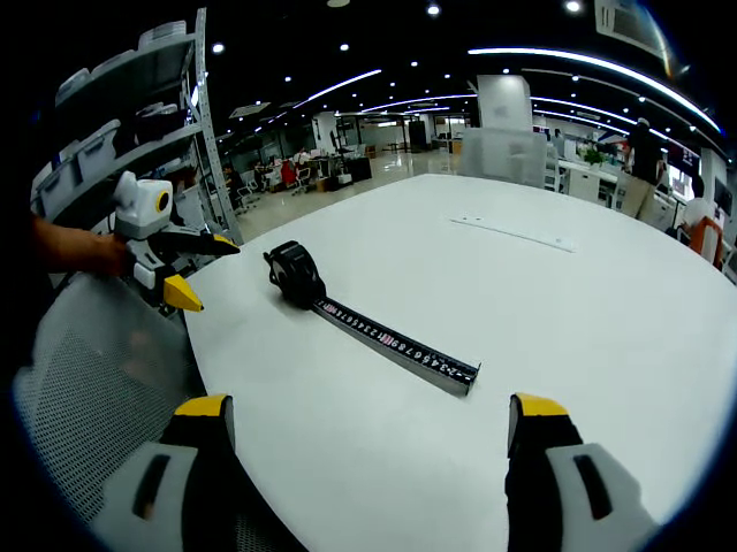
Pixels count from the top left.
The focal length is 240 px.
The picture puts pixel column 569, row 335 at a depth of 222mm.
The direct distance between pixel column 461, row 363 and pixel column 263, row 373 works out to 215mm.
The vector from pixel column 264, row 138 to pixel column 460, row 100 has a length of 5124mm.
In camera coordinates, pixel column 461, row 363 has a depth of 210mm.
